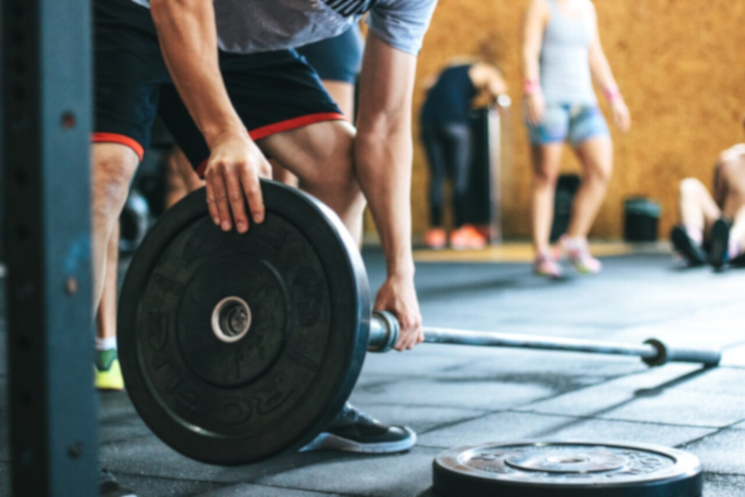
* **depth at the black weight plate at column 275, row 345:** 2.6 metres
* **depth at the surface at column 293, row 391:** 2.6 metres
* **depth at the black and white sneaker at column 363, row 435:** 3.2 metres
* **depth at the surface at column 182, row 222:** 2.7 metres
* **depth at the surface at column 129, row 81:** 3.1 metres
